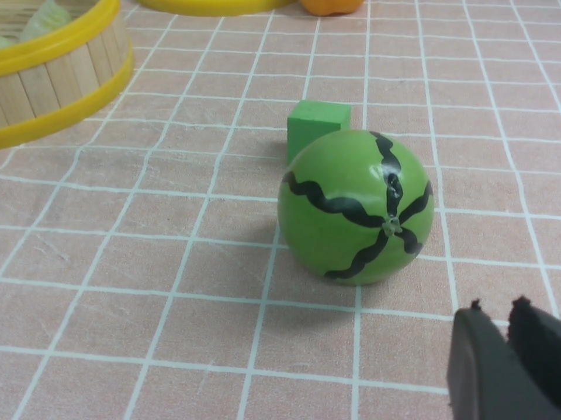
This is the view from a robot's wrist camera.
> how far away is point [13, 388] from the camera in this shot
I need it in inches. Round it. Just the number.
10
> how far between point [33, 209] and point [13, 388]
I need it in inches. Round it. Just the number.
5
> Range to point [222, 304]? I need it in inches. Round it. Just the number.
11
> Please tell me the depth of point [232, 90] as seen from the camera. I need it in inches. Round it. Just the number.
17
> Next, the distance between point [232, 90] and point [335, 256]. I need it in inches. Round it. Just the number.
9
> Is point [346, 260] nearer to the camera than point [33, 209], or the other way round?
point [346, 260]
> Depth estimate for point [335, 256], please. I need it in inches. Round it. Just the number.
10
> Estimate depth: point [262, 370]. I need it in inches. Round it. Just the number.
10
